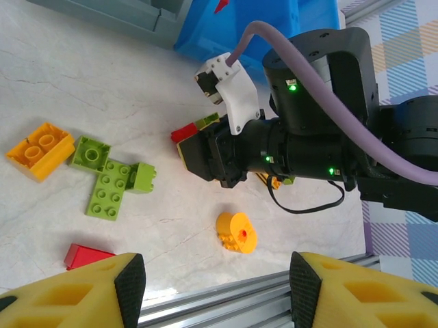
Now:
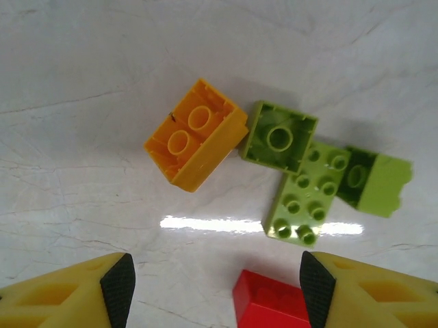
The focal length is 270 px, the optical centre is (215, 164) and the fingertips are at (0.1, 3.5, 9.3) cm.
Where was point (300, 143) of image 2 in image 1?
[103, 157]
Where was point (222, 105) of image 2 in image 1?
[61, 134]
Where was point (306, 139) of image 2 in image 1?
[106, 155]
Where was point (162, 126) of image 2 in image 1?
[20, 145]
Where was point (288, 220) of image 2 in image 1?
[99, 203]
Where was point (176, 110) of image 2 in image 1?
[30, 136]
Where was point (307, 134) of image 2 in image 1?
[106, 153]
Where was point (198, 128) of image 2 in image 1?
[45, 144]
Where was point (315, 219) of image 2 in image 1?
[115, 202]
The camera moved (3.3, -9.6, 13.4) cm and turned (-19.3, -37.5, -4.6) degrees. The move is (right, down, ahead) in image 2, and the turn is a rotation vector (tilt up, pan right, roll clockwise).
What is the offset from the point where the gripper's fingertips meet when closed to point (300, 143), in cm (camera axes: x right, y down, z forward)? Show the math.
Same point in image 1: (103, 157)
Lens distortion: small
With the camera's turn undone = (103, 157) rotated by (19.3, 37.5, 4.6) degrees = (292, 59)
Parallax in y = 59 - 143 = -84 px
Pixels from centre = 59 - 164 = -105 px
Depth = (focal length × move down - pixels from centre × move ahead) / parallax = (270 × (-9.6) - (-105) × 13.4) / (-84) = (-2592 - (-1407)) / (-84) = -1185 / (-84) = 14.1 cm
Right of the camera = (x - centre x) × depth / focal length = (300 - 215) × 14.1 / 270 = 4.4 cm
Down from the camera = (y - centre y) × depth / focal length = (143 - 164) × 14.1 / 270 = -1.1 cm
Offset = (right, down, depth) - fingertips = (4.4, -1.1, 14.1) - (0.1, 3.5, 9.3) = (4.3, -4.6, 4.8) cm
Would the fingertips close on that exact spot? no
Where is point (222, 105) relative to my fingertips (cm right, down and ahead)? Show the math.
Same point in image 1: (61, 134)
Lens distortion: small
With the camera's turn undone = (61, 134) rotated by (19.3, 37.5, 4.6) degrees = (255, 37)
Parallax in y = 37 - 105 = -68 px
Pixels from centre = 37 - 164 = -127 px
Depth = (focal length × move down - pixels from centre × move ahead) / parallax = (270 × (-9.6) - (-127) × 13.4) / (-68) = (-2592 - (-1701.8)) / (-68) = -890.2 / (-68) = 13.1 cm
Right of the camera = (x - centre x) × depth / focal length = (222 - 215) × 13.1 / 270 = 0.3 cm
Down from the camera = (y - centre y) × depth / focal length = (105 - 164) × 13.1 / 270 = -2.9 cm
Offset = (right, down, depth) - fingertips = (0.3, -2.9, 13.1) - (0.1, 3.5, 9.3) = (0.2, -6.4, 3.8) cm
Would the fingertips close on that exact spot? no
